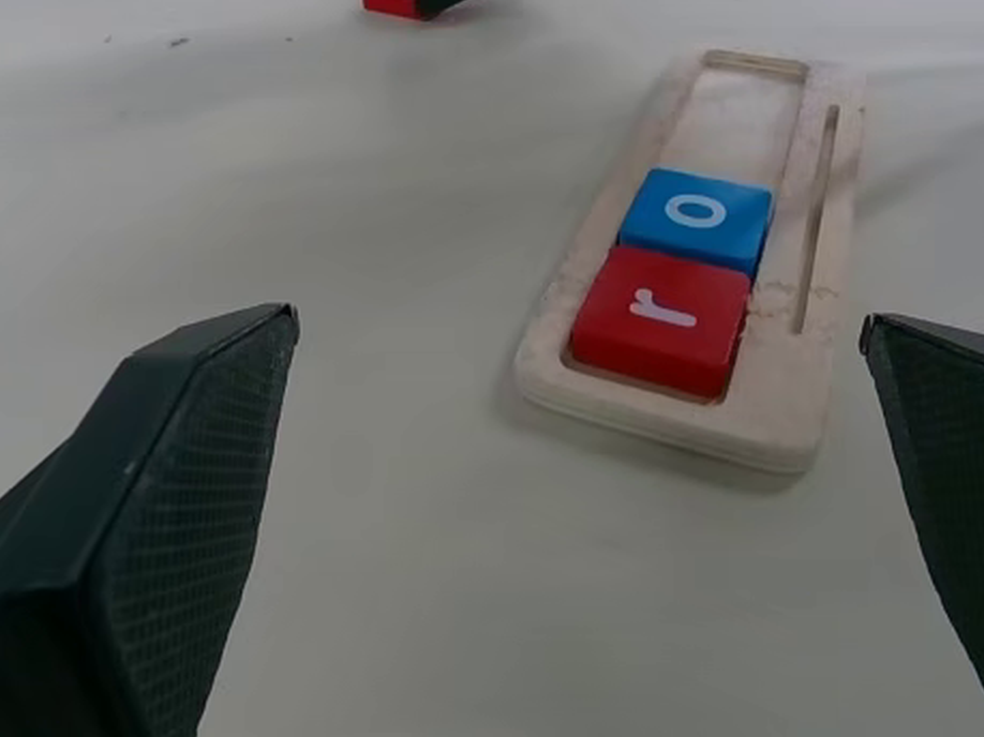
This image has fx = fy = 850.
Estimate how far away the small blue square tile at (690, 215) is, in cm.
17.9
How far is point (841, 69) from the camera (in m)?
0.253
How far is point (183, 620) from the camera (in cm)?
6.8
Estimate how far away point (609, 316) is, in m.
0.158
